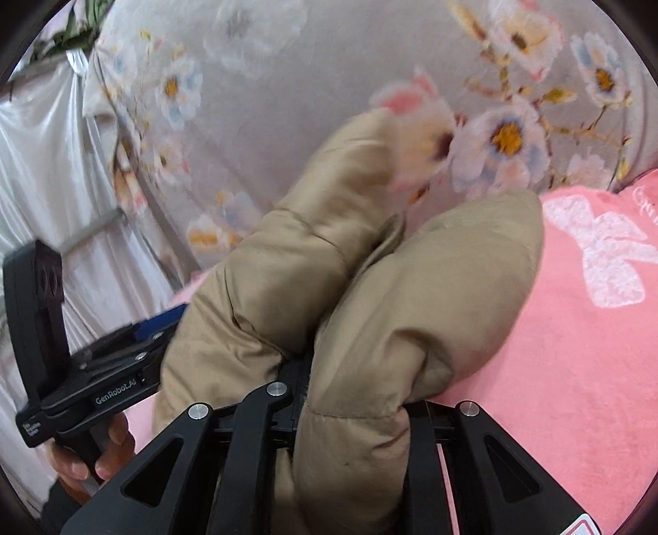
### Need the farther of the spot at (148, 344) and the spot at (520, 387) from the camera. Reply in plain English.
Of the spot at (148, 344) and the spot at (520, 387), the camera is farther from the spot at (520, 387).

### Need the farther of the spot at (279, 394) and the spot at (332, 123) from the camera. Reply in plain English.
Of the spot at (279, 394) and the spot at (332, 123), the camera is farther from the spot at (332, 123).

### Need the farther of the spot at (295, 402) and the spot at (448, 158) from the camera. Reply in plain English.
Of the spot at (295, 402) and the spot at (448, 158), the camera is farther from the spot at (448, 158).

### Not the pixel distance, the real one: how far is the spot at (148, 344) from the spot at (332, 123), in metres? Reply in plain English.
Measured point to point, the spot at (148, 344) and the spot at (332, 123) are 0.383 metres apart.

